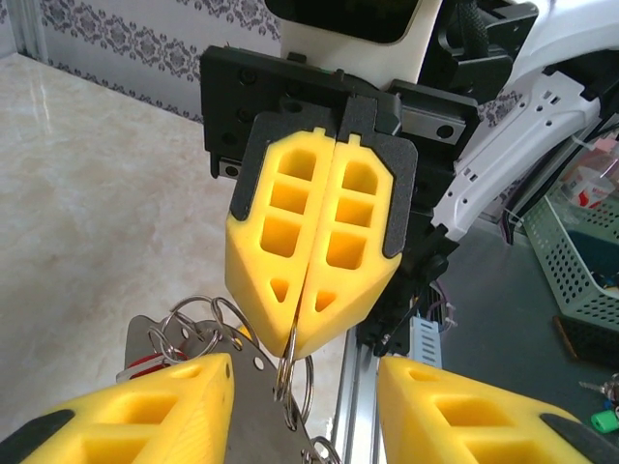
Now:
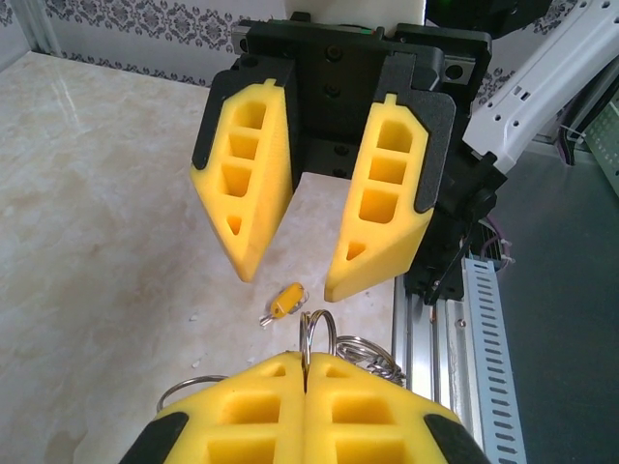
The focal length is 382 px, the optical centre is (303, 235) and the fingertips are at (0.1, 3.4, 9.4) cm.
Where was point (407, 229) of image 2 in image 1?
[376, 275]
